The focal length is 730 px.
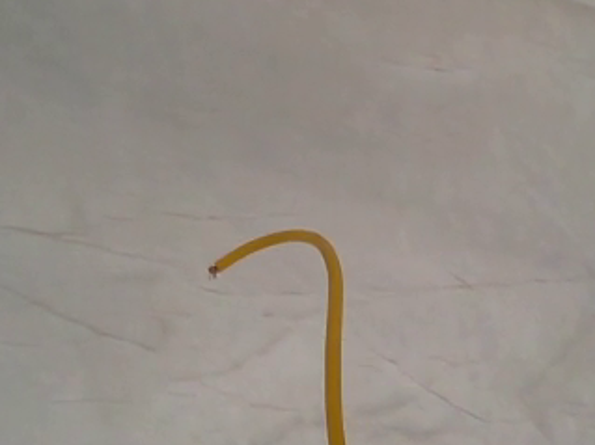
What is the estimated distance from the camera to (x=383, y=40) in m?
0.260

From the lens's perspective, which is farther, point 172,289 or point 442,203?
point 442,203

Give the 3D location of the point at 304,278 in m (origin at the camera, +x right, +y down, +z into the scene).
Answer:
(0.003, 0.019, 0.244)

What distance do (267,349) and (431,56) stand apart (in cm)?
12.1

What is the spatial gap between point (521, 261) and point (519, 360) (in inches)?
1.46

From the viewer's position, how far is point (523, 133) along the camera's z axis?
27.9 cm

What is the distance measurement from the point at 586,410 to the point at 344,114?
0.150 metres

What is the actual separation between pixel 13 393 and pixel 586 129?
0.229m

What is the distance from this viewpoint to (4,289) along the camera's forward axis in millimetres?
212

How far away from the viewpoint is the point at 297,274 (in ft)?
0.797

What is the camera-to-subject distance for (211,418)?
23.0 centimetres

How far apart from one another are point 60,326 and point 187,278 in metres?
0.039

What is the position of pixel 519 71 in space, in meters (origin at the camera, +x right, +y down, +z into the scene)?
(0.086, -0.059, 0.280)

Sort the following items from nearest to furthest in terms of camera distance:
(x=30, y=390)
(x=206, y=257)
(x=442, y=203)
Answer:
(x=30, y=390) < (x=206, y=257) < (x=442, y=203)

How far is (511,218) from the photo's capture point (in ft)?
0.899

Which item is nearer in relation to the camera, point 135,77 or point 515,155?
point 135,77

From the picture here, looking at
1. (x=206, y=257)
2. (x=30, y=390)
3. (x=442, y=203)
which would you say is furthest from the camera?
(x=442, y=203)

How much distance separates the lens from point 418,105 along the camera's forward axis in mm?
263

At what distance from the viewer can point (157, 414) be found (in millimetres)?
224

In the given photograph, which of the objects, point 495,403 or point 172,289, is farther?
point 495,403

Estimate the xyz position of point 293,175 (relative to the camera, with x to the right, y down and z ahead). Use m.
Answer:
(-0.001, -0.015, 0.245)

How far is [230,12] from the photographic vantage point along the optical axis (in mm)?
241

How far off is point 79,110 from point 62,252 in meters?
0.043
